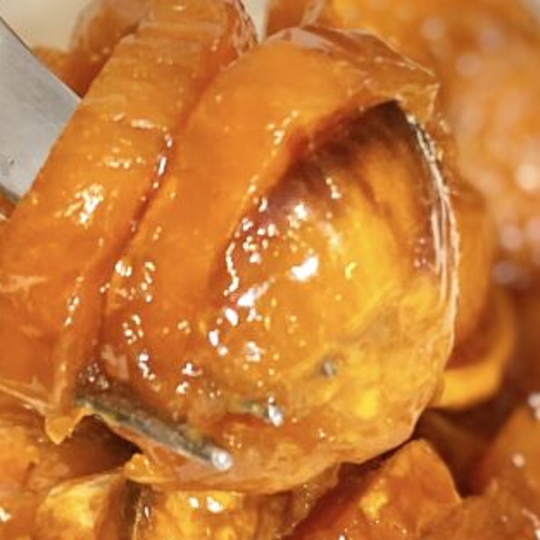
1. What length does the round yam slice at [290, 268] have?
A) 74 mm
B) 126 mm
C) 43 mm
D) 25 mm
C) 43 mm
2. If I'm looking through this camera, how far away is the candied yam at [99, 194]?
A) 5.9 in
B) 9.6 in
B) 9.6 in
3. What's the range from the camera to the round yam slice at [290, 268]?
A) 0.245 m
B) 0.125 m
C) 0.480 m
A) 0.245 m
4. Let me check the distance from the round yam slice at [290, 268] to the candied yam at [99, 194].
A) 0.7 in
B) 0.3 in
A) 0.7 in
